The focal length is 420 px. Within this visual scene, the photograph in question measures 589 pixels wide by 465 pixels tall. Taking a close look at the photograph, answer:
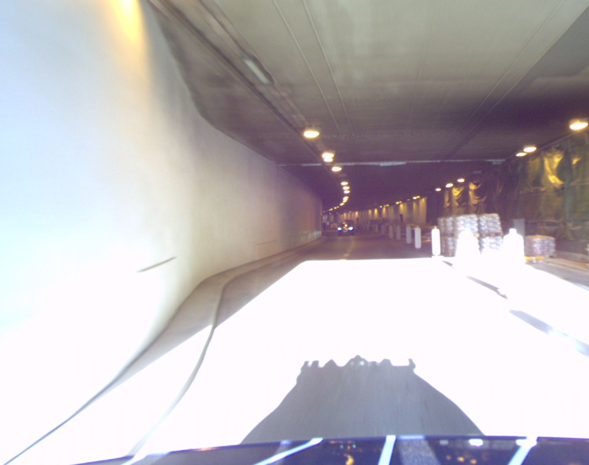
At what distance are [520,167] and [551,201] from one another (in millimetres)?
4013

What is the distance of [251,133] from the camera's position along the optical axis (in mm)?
13138

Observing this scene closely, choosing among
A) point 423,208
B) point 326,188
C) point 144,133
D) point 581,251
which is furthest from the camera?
point 423,208

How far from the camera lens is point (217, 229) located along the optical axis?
1340cm

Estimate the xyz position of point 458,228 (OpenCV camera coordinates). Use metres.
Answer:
(6.28, -0.14, 14.91)

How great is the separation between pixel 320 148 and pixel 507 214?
1116 centimetres

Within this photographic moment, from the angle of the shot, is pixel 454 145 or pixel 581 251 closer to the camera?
pixel 581 251

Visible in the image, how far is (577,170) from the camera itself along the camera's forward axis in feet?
40.0

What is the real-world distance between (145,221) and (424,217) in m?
44.0

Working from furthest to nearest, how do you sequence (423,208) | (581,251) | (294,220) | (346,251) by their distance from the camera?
(423,208)
(294,220)
(346,251)
(581,251)

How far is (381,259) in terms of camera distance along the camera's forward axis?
57.2 feet

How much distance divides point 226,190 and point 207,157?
5.99 feet

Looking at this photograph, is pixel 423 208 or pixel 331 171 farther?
pixel 423 208

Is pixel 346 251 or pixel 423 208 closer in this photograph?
pixel 346 251

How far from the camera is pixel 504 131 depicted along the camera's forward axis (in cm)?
1201

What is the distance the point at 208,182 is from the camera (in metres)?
12.6

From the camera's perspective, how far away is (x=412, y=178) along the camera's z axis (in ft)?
89.6

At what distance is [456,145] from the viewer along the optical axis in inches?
585

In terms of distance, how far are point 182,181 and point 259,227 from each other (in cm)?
873

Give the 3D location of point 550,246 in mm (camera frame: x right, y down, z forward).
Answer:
(9122, 527, 13221)

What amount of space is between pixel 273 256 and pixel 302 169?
197 inches

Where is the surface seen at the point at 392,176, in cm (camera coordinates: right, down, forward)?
(633, -354, 2582)

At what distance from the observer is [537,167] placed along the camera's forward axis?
15649 mm
